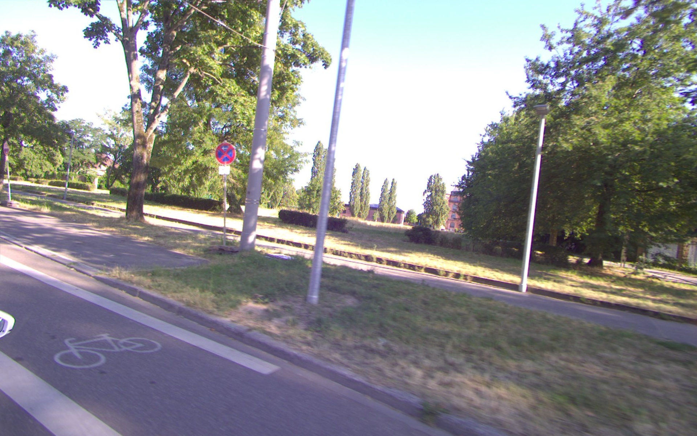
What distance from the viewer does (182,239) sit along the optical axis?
1159 cm

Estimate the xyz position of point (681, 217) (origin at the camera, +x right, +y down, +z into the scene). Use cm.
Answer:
(1224, -38, 1322)

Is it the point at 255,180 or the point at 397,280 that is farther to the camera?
the point at 255,180

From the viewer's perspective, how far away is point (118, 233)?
12.3 m

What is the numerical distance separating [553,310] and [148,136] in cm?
1532

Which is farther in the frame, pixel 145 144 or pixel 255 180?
pixel 145 144

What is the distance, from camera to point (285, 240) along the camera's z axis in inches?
566

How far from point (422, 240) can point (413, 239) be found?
501mm

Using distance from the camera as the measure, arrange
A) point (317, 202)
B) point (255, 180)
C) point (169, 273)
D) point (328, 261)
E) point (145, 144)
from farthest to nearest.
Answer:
point (317, 202) > point (145, 144) > point (328, 261) > point (255, 180) > point (169, 273)

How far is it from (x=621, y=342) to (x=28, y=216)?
19.8 metres

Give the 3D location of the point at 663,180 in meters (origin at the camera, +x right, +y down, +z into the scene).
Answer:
(9.42, -1.36, 10.78)

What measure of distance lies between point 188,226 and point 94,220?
385 cm

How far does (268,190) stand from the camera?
28817 mm

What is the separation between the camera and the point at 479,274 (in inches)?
405

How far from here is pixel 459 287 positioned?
30.5ft

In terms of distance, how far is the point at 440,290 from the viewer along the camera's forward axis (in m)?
7.66

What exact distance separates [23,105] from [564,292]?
1218 inches

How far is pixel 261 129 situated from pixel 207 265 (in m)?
4.16

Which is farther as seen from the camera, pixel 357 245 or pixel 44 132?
pixel 44 132

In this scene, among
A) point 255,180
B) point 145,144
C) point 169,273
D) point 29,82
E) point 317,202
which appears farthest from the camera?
point 317,202

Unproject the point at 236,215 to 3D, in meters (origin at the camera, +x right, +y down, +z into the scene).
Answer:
(-7.56, -0.81, 23.82)

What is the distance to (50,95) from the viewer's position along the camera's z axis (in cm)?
2724

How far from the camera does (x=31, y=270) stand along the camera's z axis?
6522mm
